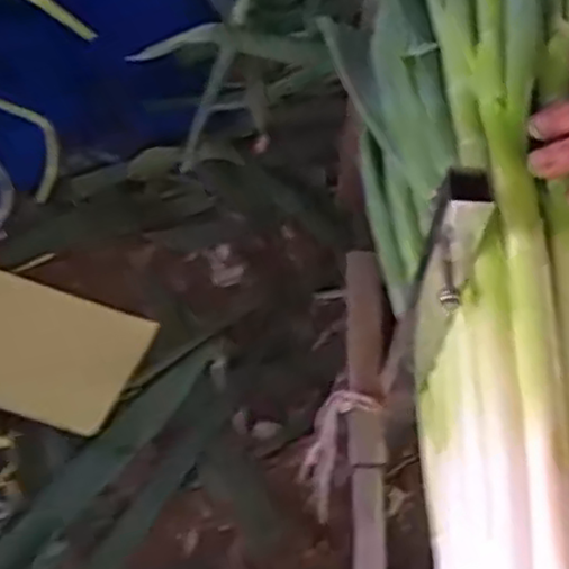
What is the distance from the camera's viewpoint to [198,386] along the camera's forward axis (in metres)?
0.820

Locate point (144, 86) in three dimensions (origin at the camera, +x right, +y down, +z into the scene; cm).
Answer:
(-16.0, -23.0, 97.9)

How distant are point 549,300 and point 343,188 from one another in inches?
22.33

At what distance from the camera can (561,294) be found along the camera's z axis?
0.431 metres

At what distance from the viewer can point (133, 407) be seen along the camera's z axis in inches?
31.16

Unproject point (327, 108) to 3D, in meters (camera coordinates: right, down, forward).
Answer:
(0.059, -0.228, 1.066)

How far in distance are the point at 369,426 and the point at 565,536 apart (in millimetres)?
216

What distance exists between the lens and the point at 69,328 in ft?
2.780

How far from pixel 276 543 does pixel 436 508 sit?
23.6 cm

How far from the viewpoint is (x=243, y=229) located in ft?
3.034

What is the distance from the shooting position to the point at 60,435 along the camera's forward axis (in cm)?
77.8

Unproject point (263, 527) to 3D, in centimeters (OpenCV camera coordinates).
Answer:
(-1.8, 22.7, 74.2)

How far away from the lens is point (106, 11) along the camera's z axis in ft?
3.583

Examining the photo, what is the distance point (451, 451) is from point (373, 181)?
0.804ft

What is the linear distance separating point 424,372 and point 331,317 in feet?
1.056

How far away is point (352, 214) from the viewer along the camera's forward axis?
964 millimetres

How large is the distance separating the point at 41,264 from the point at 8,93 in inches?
7.71

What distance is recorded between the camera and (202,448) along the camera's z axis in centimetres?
80.1
